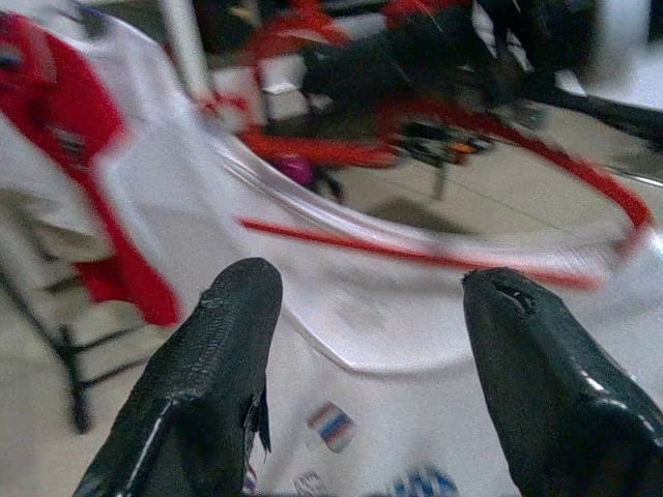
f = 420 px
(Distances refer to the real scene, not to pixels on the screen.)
**Measure how far pixel <252, 280> and pixel <524, 304> are from each other.**
Approximately 54mm

**Measure how far pixel <621, 383> and pixel <347, 445> are from each other.**
Approximately 281mm

**Measure how far pixel <211, 236> and pixel <90, 422> are from each other.**
Approximately 875mm

**Give me the range from the camera to pixel <252, 280>.**
Approximately 88mm

**how far away is pixel <230, 322> from the camera in this shot**
Approximately 72mm

**Find the distance between pixel <524, 304> and the camera.**
Approximately 78mm

